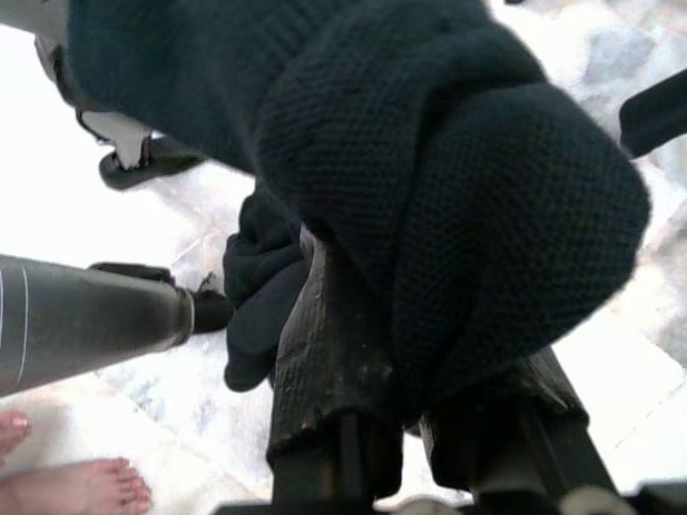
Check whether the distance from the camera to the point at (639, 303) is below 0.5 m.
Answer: No
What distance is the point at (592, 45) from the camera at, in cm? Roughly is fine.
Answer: The camera is 90 cm from the point at (592, 45).
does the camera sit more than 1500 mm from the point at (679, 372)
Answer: No
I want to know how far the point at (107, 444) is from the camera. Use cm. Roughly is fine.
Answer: Close to 70 cm.
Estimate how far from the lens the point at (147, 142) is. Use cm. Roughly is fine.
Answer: Maybe 65 cm.
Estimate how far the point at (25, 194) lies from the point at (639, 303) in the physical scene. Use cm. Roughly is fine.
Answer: Straight line: 110 cm.
